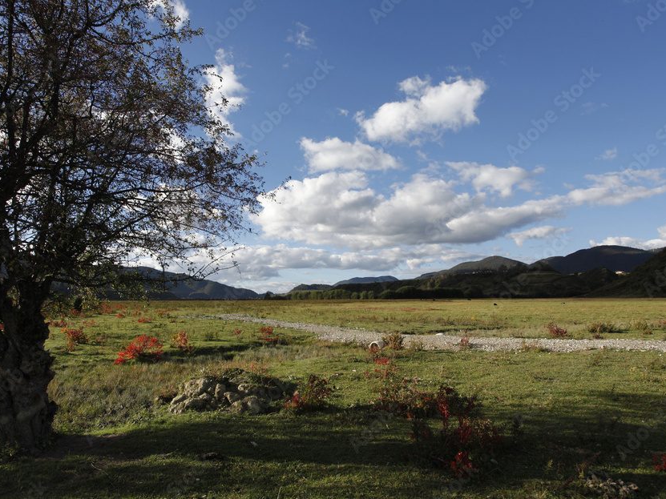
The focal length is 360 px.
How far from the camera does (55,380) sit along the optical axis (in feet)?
44.2

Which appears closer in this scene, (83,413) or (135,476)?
(135,476)

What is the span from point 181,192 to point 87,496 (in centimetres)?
531

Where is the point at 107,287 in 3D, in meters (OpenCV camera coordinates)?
(-4.73, 0.80, 7.57)

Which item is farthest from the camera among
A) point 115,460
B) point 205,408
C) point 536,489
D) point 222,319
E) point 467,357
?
point 222,319

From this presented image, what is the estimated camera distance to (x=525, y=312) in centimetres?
4867

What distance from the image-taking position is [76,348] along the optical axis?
18988 millimetres

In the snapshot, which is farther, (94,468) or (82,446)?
(82,446)

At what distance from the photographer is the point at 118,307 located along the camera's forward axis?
5799cm

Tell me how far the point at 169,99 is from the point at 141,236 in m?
2.95

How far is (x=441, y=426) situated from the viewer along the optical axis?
295 inches

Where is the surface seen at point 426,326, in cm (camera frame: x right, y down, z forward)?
(914, 750, 3498)

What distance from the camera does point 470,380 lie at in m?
11.6

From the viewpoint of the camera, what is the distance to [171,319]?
1483 inches

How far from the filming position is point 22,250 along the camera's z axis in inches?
251

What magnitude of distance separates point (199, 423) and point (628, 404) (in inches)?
394

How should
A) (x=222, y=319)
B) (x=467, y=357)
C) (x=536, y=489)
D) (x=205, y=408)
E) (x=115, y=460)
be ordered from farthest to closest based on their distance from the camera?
1. (x=222, y=319)
2. (x=467, y=357)
3. (x=205, y=408)
4. (x=115, y=460)
5. (x=536, y=489)

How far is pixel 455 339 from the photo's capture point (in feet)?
80.5

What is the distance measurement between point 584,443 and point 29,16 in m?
13.0

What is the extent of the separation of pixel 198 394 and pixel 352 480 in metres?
5.61

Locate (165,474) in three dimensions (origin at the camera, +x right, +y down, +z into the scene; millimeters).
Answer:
(-2674, 3602, 5752)

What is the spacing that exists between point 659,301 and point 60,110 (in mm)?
85427

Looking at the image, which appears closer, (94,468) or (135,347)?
(94,468)
